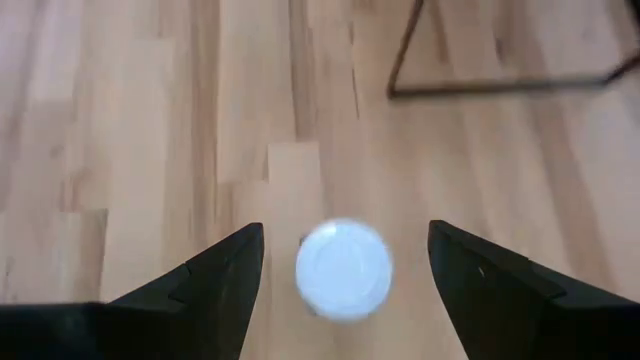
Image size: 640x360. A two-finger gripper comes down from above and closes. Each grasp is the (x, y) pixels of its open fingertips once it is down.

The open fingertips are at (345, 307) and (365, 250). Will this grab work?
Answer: No

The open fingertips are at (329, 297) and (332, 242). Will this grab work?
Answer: No

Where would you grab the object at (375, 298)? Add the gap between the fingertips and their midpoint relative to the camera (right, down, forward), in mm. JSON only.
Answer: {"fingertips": [[318, 213], [365, 331]], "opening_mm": 67, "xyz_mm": [13, 48, 178]}

